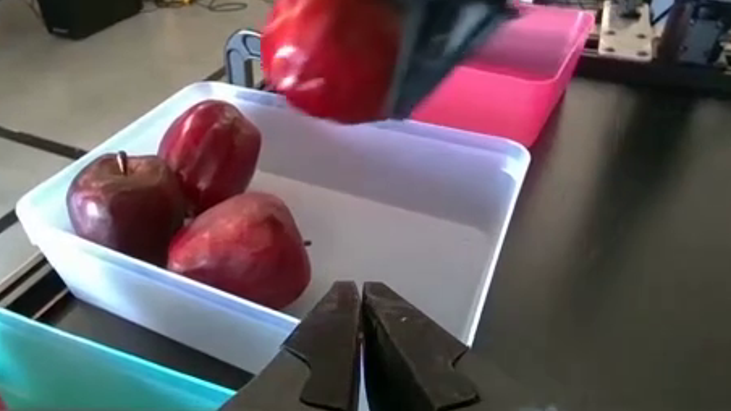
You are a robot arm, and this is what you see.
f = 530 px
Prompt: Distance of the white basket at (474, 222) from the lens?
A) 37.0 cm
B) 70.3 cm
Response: A) 37.0 cm

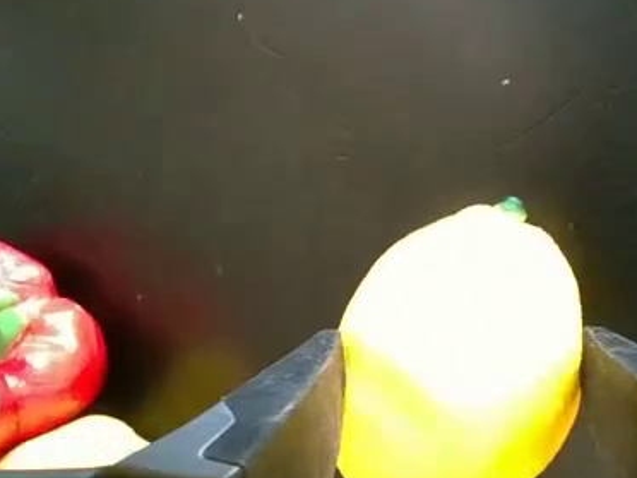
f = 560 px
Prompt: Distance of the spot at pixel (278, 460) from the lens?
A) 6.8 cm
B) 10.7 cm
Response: A) 6.8 cm

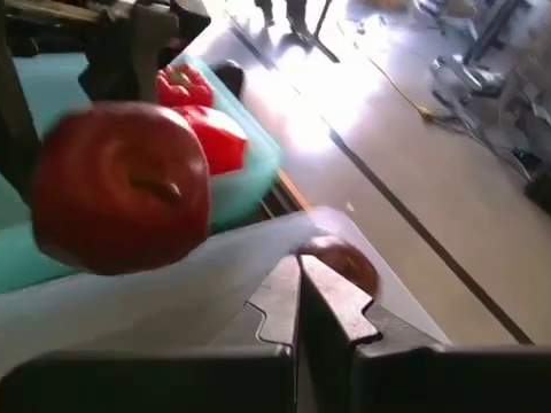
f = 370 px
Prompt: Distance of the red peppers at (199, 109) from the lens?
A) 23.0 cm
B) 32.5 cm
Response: B) 32.5 cm

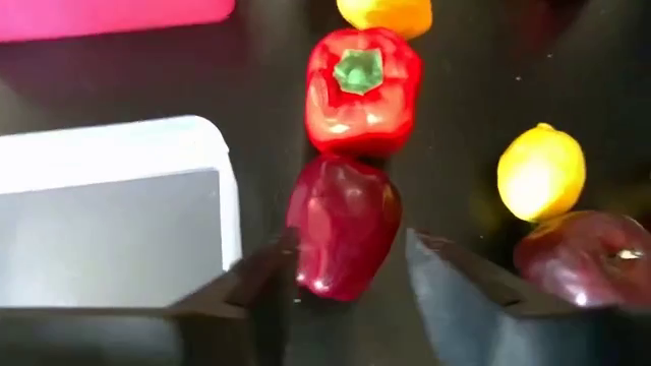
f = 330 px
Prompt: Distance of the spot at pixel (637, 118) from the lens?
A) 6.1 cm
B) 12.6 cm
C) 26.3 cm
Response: C) 26.3 cm

